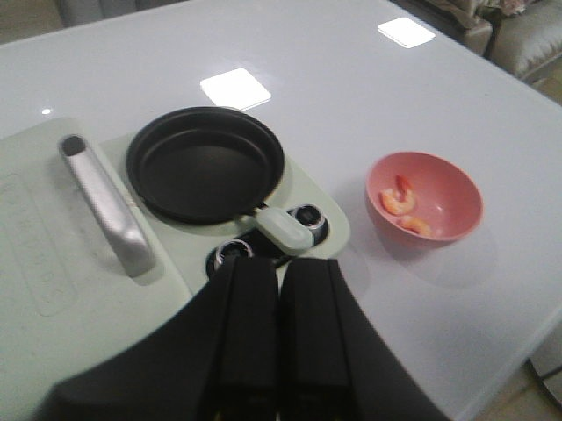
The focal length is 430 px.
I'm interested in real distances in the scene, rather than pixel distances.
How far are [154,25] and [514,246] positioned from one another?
659 mm

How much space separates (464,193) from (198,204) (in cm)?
31.3

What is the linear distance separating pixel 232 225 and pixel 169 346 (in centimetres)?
35.4

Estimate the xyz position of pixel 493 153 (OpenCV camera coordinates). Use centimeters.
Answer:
(31.3, -5.5, 64.2)

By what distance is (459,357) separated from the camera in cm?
43.2

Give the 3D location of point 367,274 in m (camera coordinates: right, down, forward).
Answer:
(0.096, 0.094, 0.482)

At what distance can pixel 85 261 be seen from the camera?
332mm

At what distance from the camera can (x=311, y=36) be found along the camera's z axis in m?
0.802

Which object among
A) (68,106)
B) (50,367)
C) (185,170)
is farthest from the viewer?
(68,106)

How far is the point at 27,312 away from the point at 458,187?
0.458 m

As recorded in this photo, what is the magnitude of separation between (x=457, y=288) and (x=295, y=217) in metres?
0.211

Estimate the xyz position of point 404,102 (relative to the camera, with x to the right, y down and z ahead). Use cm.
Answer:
(19.9, -14.4, 70.2)

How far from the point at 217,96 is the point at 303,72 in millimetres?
161

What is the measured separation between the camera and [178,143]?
1.639 feet

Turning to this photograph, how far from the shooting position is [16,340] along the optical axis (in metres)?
0.297

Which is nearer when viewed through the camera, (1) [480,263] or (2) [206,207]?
(2) [206,207]

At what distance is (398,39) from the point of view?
32.69 inches

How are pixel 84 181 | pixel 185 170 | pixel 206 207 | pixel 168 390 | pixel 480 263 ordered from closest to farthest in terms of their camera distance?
1. pixel 168 390
2. pixel 84 181
3. pixel 206 207
4. pixel 185 170
5. pixel 480 263

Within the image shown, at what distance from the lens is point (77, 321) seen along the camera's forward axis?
307 mm

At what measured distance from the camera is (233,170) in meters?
0.483

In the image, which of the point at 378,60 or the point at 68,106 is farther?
the point at 378,60

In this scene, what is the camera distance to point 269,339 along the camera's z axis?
0.082 metres

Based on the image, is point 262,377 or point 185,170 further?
point 185,170
